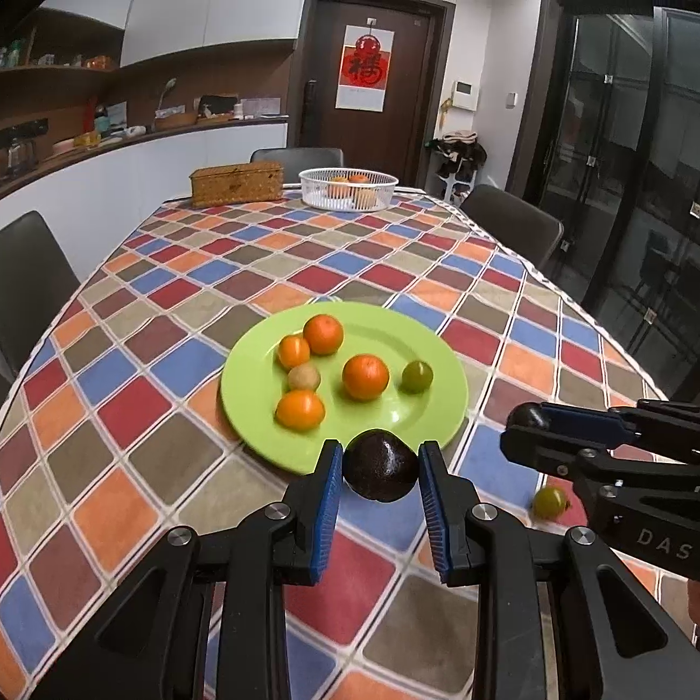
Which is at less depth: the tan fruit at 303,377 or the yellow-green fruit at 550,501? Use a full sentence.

Depth-wise, of the tan fruit at 303,377 and the yellow-green fruit at 550,501, the nearer is the yellow-green fruit.

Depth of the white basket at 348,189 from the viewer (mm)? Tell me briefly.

The depth of the white basket at 348,189 is 717 millimeters.

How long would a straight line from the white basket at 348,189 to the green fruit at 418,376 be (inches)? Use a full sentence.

From the white basket at 348,189 to the green fruit at 418,376 it is 24.3 inches.

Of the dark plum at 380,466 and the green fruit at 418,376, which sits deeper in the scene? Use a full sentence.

Between the green fruit at 418,376 and the dark plum at 380,466, the one that lies farther from the camera is the green fruit.

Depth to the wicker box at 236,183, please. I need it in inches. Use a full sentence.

Seen from the camera, the wicker box at 236,183 lies at a depth of 28.1 inches.

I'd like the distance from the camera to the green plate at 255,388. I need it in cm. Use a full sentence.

The green plate at 255,388 is at a depth of 27.2 centimeters.

